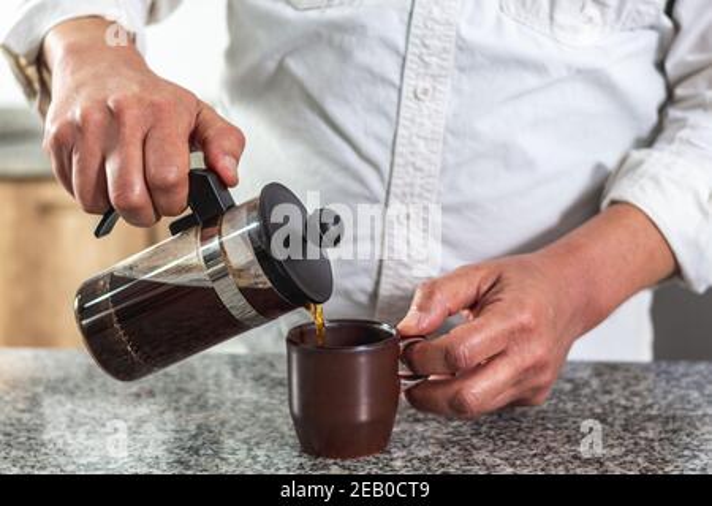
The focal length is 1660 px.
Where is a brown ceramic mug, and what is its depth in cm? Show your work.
Location: (345, 386)
Endpoints: (333, 457), (358, 320)
Size in the image = √((358 - 333)² + (457 - 320)²) = 139 px
Real size ≈ 8.0 cm
Distance = focal length × real size / size in the image = 1660 × 8.0 / 139 = 95.5 cm
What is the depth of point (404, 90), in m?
1.139
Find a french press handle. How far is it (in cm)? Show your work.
Location: (198, 204)
Endpoints: (94, 231), (228, 192)
Size in the image = √((228 - 94)² + (231 - 192)²) = 140 px
Real size ≈ 8.0 cm
Distance = focal length × real size / size in the image = 1660 × 8.0 / 140 = 94.9 cm
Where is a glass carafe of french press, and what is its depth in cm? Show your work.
Location: (208, 277)
Endpoints: (84, 340), (334, 214)
Size in the image = √((334 - 84)² + (340 - 214)²) = 280 px
Real size ≈ 15.9 cm
Distance = focal length × real size / size in the image = 1660 × 15.9 / 280 = 94.3 cm
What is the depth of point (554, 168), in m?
1.170
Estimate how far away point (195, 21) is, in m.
1.254
